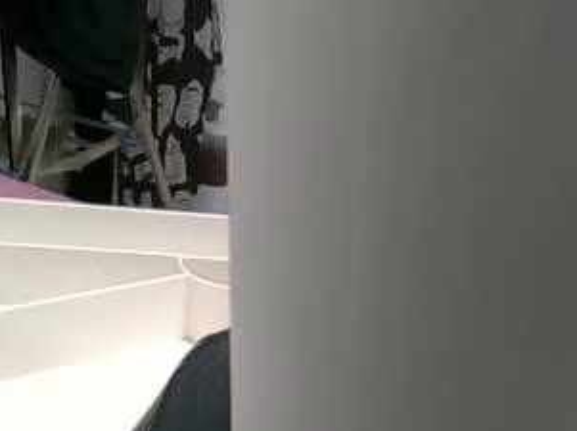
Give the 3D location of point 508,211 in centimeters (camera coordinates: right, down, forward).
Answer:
(1.4, 0.0, 5.0)

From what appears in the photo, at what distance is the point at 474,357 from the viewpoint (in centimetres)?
5.3

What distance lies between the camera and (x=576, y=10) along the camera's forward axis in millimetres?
46

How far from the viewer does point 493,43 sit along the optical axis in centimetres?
4.8

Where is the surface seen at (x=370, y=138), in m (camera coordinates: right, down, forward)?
(0.006, -0.005, 0.052)

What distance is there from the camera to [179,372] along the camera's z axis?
0.250ft

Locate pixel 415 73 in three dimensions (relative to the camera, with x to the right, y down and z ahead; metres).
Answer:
(0.008, -0.009, 0.050)

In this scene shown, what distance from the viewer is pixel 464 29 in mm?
48

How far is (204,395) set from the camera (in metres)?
0.071

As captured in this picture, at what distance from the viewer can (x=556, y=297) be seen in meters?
0.051

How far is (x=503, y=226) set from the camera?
0.164ft

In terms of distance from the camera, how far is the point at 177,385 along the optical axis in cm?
7.3
